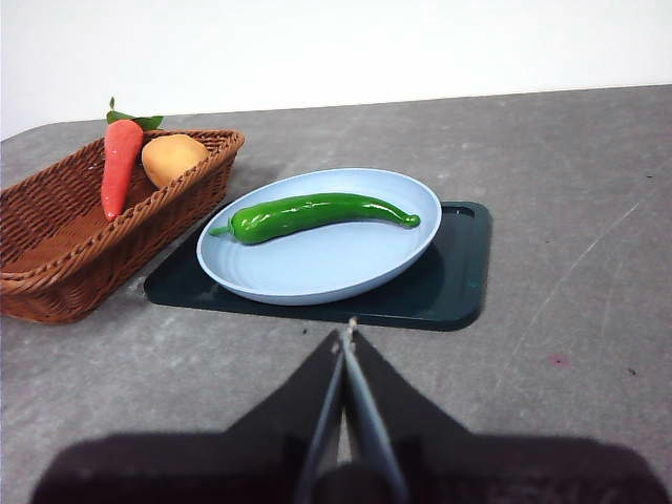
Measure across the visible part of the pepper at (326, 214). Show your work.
True size ~ 14.7 cm
Endpoints: (227, 225), (397, 207)
Apparent size = sqrt((397 - 227)**2 + (225 - 207)**2) = 171 px
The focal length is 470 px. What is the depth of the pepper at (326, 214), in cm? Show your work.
Distance from the camera = focal length * true size / apparent size = 470 * 14.7 / 171 = 40.4 cm
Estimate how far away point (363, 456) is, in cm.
9.9
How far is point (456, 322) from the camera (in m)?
0.304
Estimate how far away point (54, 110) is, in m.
0.921
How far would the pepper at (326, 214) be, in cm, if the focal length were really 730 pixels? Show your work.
Distance from the camera = focal length * true size / apparent size = 730 * 14.7 / 171 = 62.8 cm
